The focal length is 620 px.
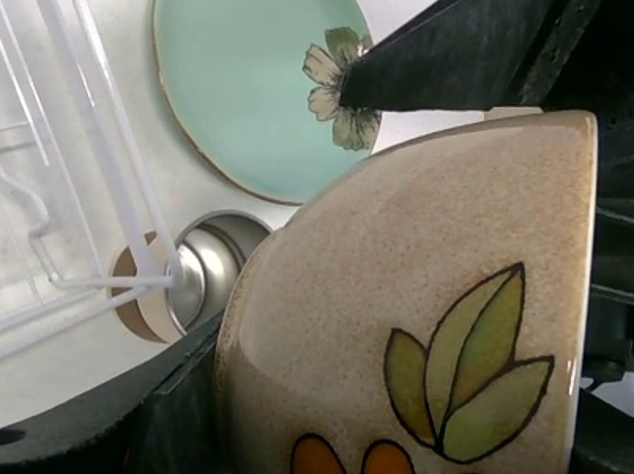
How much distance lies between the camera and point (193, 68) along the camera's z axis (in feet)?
1.341

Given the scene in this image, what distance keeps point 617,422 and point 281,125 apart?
1.310ft

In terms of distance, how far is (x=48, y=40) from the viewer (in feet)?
1.194

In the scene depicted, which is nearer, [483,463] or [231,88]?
[483,463]

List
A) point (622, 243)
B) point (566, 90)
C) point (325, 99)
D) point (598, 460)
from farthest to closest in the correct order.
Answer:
point (325, 99) → point (566, 90) → point (622, 243) → point (598, 460)

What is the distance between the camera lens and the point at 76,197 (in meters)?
0.367

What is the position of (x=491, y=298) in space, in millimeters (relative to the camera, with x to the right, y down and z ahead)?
(23, 8, 80)

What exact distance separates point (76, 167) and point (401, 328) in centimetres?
32.4

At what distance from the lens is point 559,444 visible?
0.071 m

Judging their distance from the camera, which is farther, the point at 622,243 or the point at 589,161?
the point at 622,243

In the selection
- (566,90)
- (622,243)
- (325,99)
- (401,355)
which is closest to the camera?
(401,355)

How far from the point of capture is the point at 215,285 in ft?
1.328

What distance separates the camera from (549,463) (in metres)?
0.071

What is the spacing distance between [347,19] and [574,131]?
43.8cm

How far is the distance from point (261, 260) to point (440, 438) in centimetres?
4.7

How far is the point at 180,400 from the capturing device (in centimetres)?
10.4

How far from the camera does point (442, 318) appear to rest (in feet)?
0.271

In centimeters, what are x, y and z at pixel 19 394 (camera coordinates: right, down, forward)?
(-15.6, 8.4, 34.0)

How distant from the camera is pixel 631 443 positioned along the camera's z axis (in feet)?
0.224

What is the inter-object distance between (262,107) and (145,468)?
1.246ft

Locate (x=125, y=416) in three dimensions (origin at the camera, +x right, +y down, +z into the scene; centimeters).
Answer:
(-2.6, 2.4, 8.6)

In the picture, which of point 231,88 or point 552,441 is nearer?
point 552,441

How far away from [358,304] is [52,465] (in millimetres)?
44
